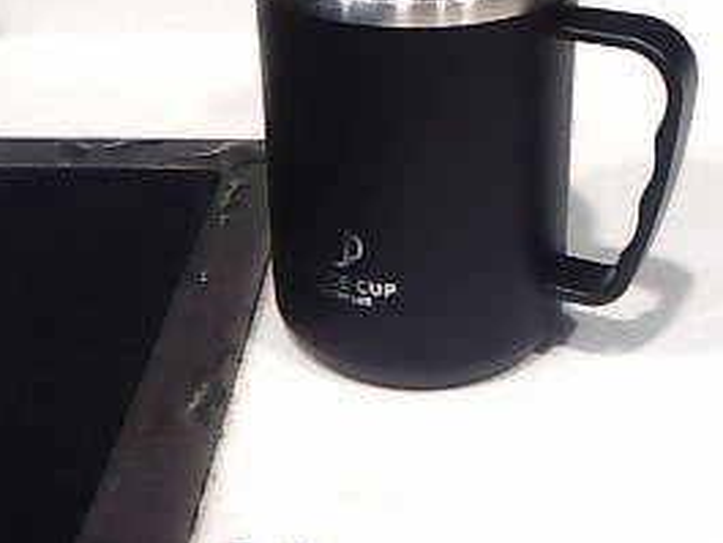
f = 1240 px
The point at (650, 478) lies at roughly 0.303 m from the camera.
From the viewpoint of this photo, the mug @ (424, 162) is 0.296 m away.
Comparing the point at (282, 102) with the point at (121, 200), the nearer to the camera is the point at (282, 102).
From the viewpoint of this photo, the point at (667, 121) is 0.290 m away.
